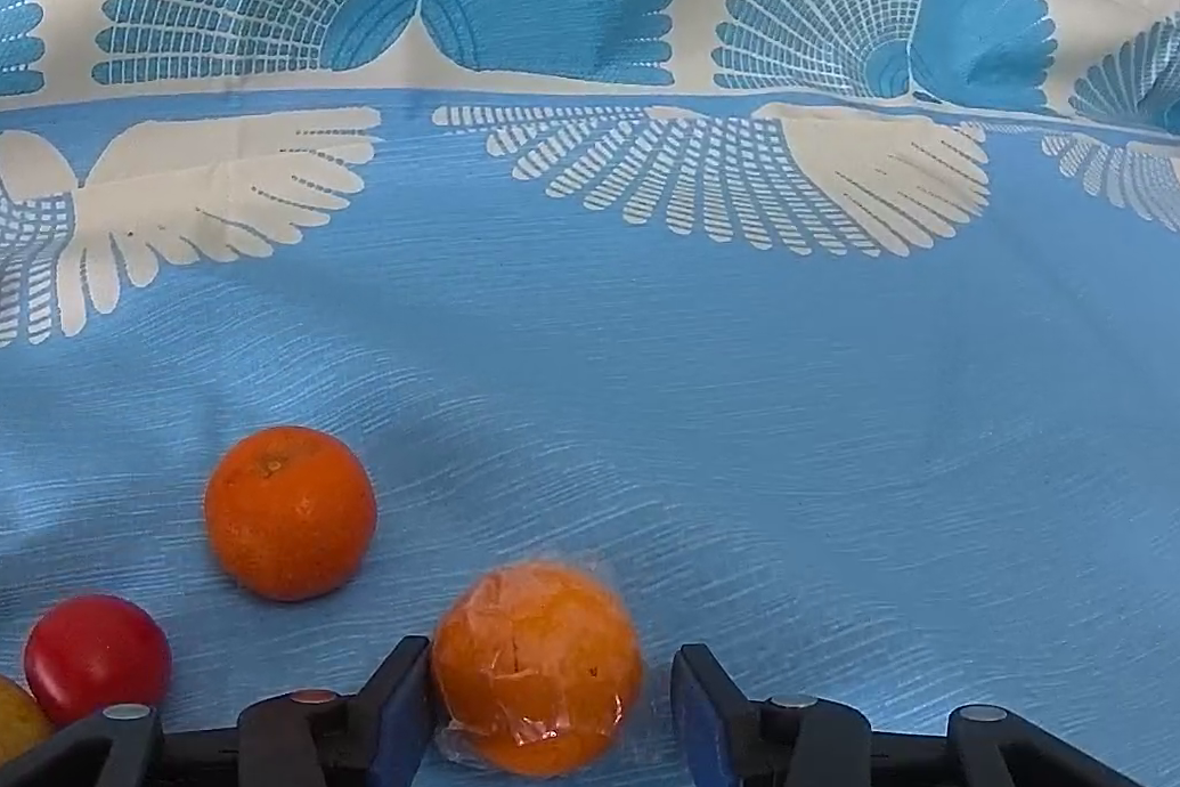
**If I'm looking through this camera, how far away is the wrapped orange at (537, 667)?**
12.3cm.

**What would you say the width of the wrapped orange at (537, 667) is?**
3.2cm.

